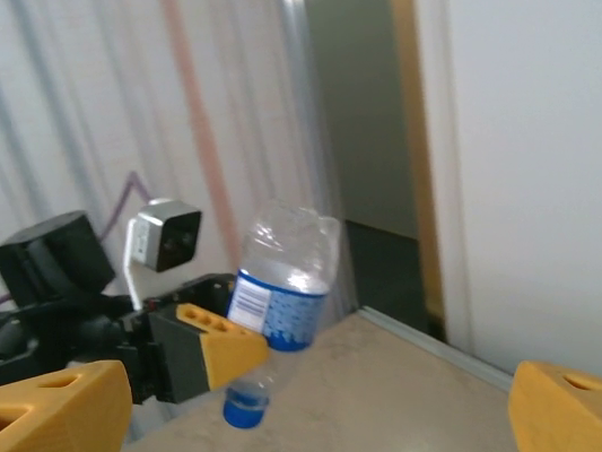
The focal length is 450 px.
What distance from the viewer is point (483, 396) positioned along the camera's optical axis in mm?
745

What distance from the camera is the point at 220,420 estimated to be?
823 mm

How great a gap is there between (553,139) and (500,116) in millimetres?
91

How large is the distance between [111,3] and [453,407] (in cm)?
87.5

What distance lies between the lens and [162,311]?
0.942ft

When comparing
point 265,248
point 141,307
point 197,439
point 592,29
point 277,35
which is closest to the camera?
point 265,248

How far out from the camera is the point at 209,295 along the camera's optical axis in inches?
13.62

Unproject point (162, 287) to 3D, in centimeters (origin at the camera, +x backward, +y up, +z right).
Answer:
(-32.8, -4.5, -10.1)

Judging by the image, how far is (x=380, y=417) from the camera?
2.466 ft

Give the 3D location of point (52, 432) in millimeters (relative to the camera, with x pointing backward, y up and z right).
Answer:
(-71, -32, -39)

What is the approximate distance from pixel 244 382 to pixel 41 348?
0.169m

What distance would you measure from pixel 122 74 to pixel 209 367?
25.42 inches

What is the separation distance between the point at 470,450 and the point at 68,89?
0.837 metres

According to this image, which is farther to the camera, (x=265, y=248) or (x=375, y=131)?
(x=375, y=131)

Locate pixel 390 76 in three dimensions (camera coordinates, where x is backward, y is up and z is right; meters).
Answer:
(-2.719, 0.925, 0.553)

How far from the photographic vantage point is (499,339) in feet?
2.823

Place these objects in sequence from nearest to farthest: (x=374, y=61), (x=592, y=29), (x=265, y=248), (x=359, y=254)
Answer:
(x=265, y=248) → (x=592, y=29) → (x=374, y=61) → (x=359, y=254)

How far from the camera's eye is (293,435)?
75.5 cm

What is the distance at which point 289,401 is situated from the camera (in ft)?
2.730

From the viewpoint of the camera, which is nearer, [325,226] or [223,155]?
[325,226]

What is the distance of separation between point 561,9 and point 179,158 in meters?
0.650

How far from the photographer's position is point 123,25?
74.3 centimetres

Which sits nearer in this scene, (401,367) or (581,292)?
(581,292)
